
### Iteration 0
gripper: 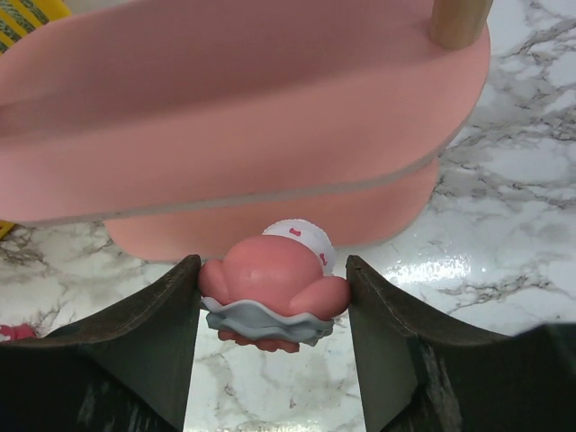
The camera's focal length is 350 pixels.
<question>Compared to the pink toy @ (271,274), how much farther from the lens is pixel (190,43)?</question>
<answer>About 13.2cm.</answer>

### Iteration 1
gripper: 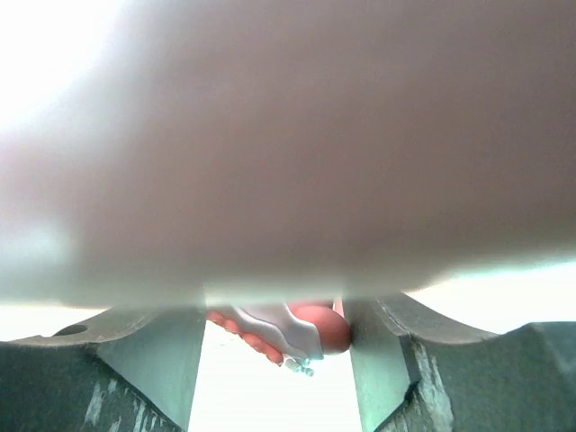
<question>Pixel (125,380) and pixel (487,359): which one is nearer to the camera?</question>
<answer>Pixel (487,359).</answer>

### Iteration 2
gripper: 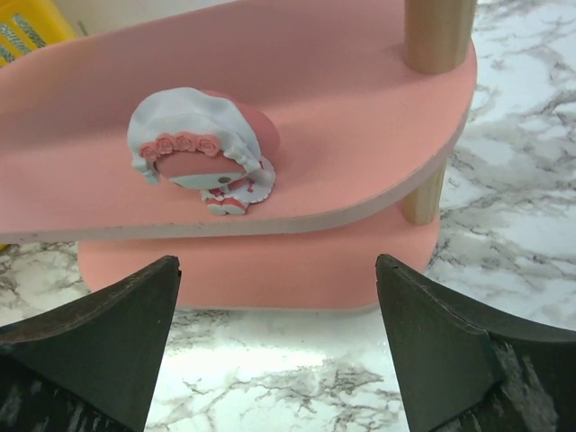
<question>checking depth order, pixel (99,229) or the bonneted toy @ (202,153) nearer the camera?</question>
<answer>The bonneted toy @ (202,153).</answer>
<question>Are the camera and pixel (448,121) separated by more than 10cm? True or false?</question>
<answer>True.</answer>
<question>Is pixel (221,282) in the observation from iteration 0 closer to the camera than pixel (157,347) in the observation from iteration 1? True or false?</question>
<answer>False.</answer>
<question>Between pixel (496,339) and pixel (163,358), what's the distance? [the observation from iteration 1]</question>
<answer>About 7.7cm.</answer>
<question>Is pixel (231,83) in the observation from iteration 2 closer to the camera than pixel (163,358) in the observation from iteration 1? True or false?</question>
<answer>False.</answer>
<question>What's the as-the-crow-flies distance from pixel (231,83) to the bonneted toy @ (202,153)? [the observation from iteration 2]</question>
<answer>About 10.4cm.</answer>
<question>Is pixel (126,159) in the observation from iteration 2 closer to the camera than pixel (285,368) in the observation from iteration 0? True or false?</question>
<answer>True.</answer>
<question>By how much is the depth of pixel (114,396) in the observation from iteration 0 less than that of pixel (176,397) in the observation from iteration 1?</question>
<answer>2.9cm.</answer>
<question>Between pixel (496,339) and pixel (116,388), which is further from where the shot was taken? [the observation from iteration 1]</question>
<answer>Pixel (116,388).</answer>
